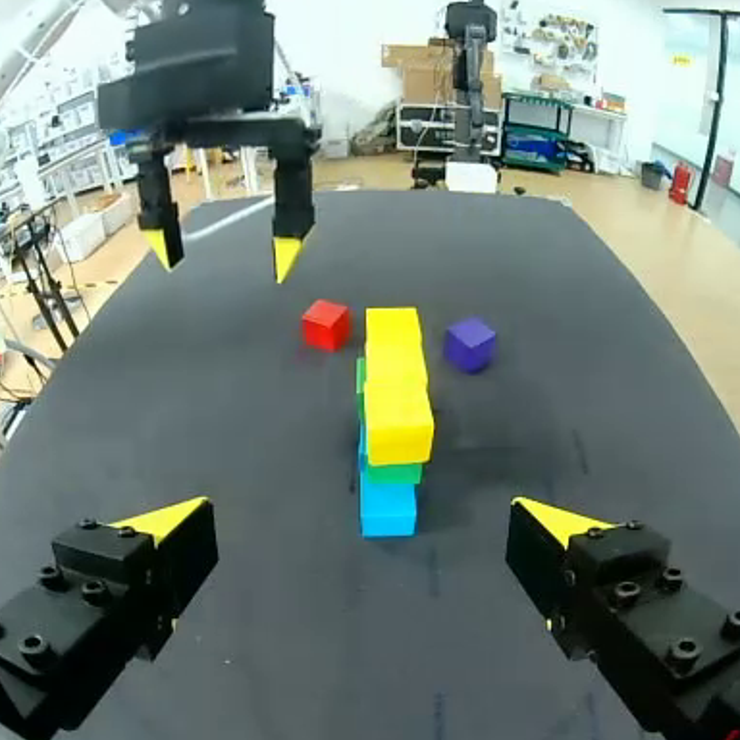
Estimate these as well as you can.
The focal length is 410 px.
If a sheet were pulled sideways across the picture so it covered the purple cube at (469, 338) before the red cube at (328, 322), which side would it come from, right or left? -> right
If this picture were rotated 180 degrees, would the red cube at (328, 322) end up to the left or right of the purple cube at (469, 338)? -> right
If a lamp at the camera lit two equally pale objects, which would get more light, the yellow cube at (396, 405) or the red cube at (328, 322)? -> the yellow cube
